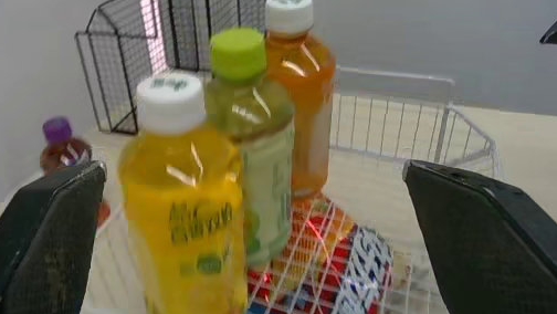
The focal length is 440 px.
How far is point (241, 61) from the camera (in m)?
0.23
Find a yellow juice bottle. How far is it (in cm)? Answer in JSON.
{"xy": [180, 167], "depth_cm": 19.4}
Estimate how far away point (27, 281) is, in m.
0.06
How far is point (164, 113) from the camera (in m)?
0.19
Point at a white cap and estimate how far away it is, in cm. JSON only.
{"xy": [170, 97], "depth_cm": 18.8}
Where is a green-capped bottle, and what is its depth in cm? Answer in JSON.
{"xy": [250, 106], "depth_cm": 23.6}
